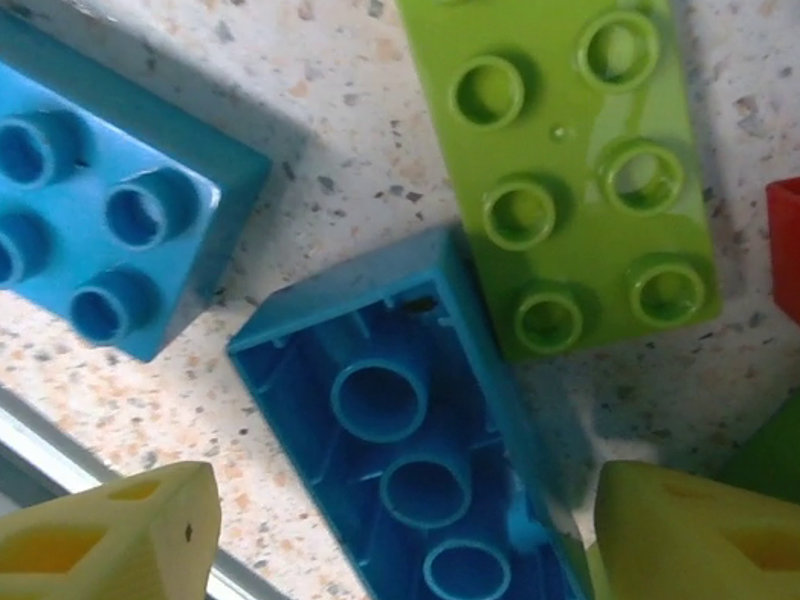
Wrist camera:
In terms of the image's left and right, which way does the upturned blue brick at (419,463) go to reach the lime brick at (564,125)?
right
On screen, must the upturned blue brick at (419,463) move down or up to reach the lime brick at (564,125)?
up
